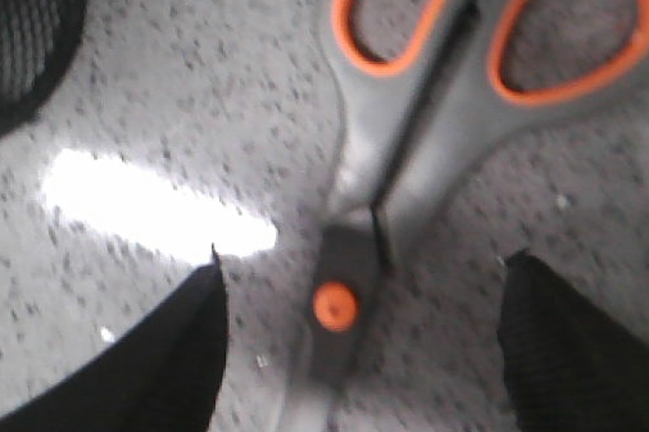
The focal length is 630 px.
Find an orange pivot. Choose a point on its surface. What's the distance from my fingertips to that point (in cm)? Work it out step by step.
Where the fingertips would meet: pixel (374, 307), depth: about 11.7 cm
Orange pivot: pixel (335, 304), depth: about 14.7 cm
Forward = object depth - fingertip depth = 14.7 - 11.7 = 3.0 cm
Right of the fingertips: about -0.9 cm
Down from the fingertips: about 0.7 cm
Distance = sqrt(forward^2 + right^2 + down^2) = sqrt(3.0^2 + (-0.9)^2 + 0.7^2) = 3.2 cm
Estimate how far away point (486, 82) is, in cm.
14.3
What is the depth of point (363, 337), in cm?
15.3
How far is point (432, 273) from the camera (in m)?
0.154
